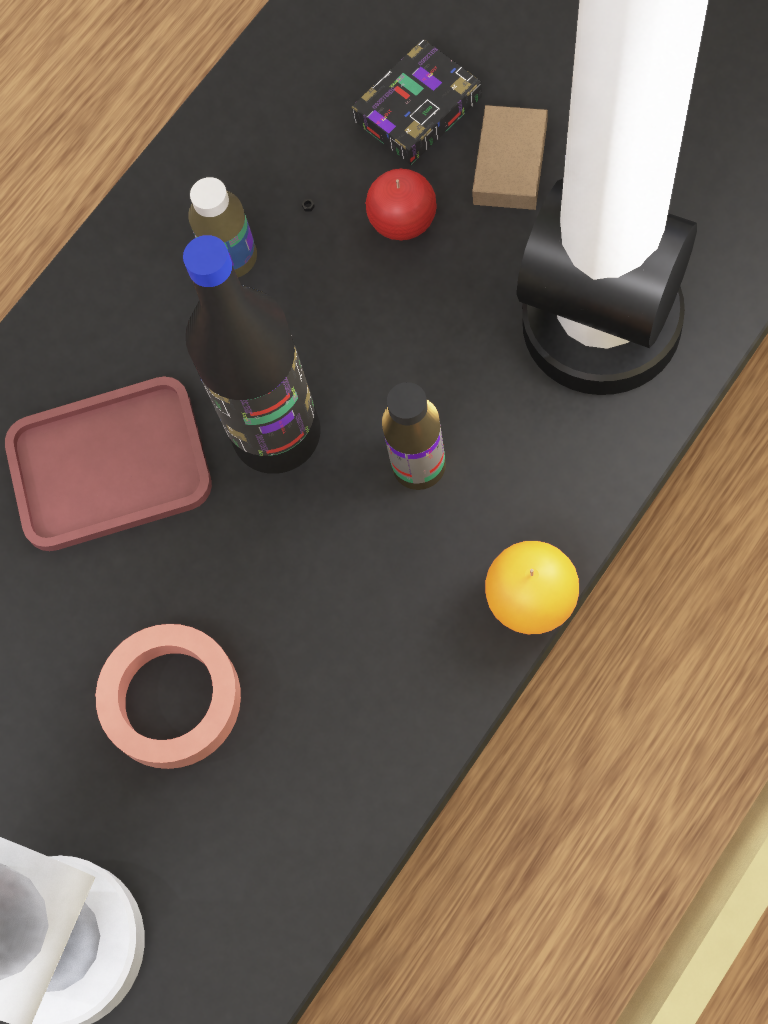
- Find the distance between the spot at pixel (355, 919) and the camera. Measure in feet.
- approx. 3.9 ft
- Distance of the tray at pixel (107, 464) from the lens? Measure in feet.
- approx. 4.4 ft
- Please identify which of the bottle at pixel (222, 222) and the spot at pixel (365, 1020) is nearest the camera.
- the bottle at pixel (222, 222)
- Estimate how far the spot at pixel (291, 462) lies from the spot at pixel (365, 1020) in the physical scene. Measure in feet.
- approx. 2.8 ft
